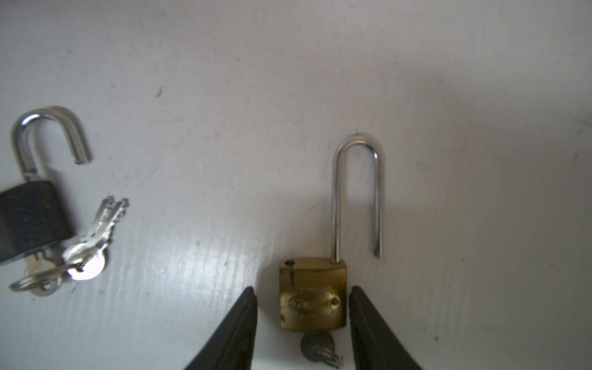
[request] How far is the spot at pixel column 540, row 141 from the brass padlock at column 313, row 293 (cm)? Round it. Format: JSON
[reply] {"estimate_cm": 13}
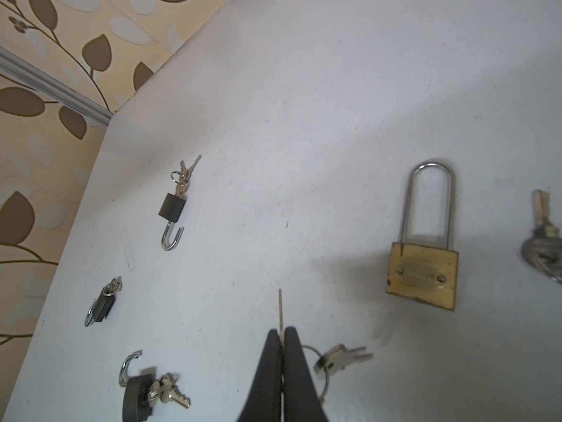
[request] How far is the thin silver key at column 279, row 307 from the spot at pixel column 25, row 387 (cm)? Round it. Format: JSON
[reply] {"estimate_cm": 53}
